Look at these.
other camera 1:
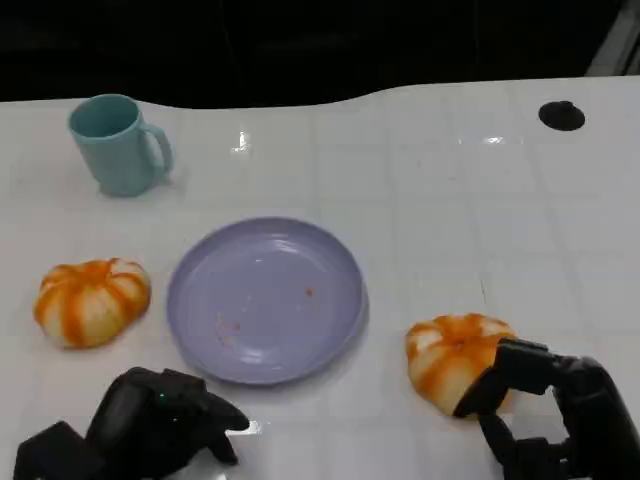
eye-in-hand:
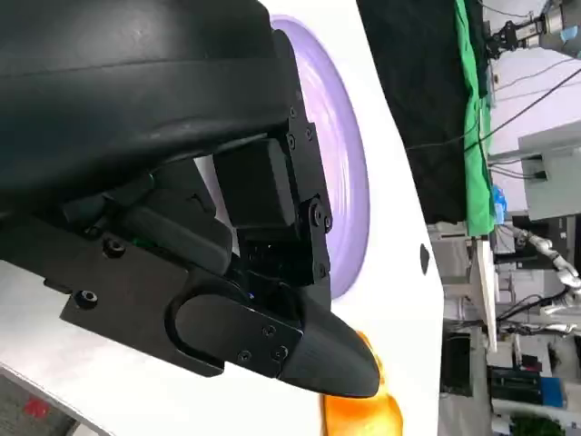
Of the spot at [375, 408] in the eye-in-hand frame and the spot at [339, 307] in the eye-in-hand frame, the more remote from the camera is the spot at [339, 307] in the eye-in-hand frame.
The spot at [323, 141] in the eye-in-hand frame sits 30.4 cm from the camera.
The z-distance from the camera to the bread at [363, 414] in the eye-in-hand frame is 25.1 cm.
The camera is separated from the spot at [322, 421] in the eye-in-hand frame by 27.6 cm.
